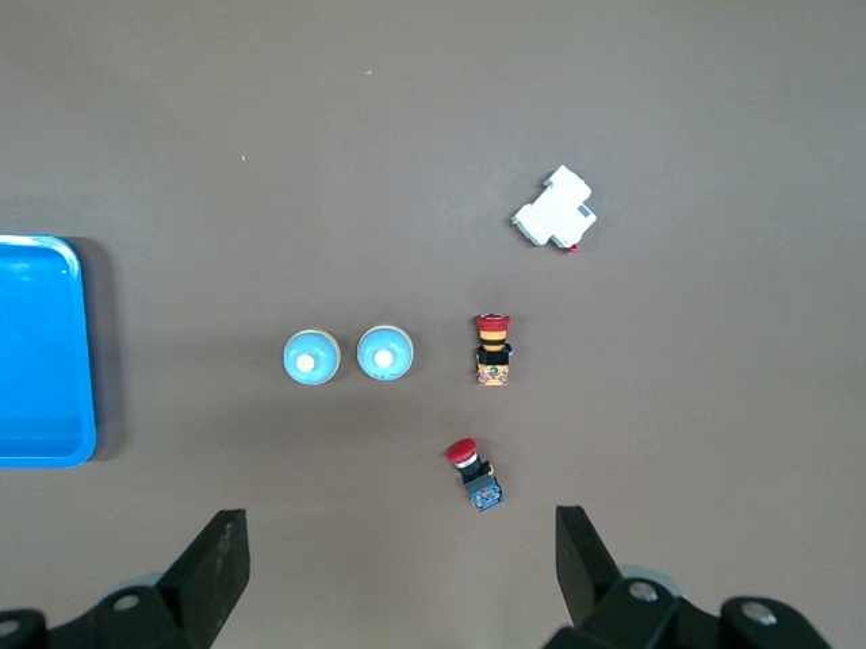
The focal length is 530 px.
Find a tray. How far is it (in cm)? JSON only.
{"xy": [46, 391], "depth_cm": 61.0}
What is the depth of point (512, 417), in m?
0.618
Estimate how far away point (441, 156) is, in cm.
57.6
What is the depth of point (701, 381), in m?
0.611
